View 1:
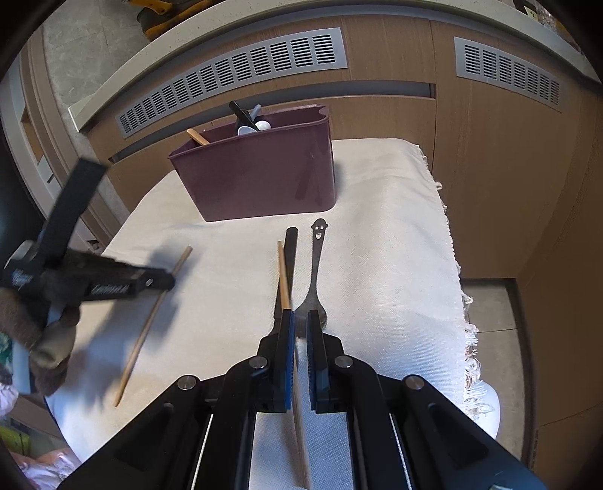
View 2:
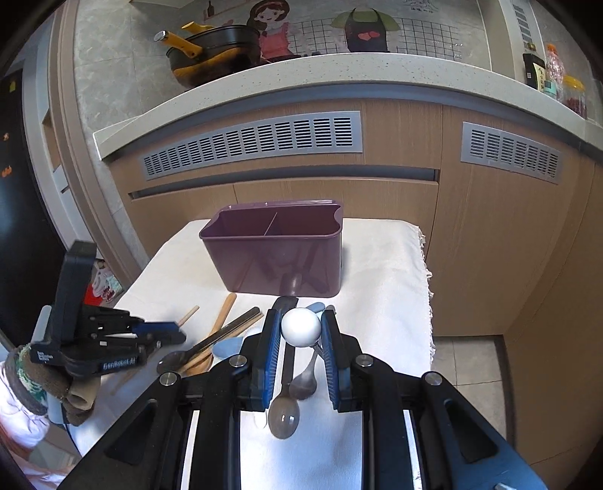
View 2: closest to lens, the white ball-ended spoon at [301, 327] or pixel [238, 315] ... white ball-ended spoon at [301, 327]
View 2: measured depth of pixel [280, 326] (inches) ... 4
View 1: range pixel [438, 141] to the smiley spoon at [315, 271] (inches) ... 14
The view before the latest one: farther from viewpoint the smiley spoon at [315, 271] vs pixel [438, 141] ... pixel [438, 141]
